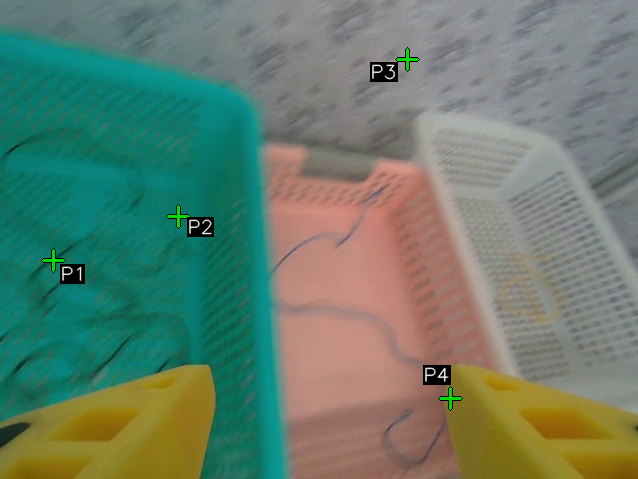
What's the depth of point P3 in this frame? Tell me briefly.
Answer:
It's 40.4 cm away.
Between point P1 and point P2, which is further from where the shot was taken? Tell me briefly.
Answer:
Point P2.
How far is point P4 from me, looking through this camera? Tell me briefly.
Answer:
Close to 9.2 cm.
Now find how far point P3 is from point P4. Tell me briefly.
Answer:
They're about 38.9 cm apart.
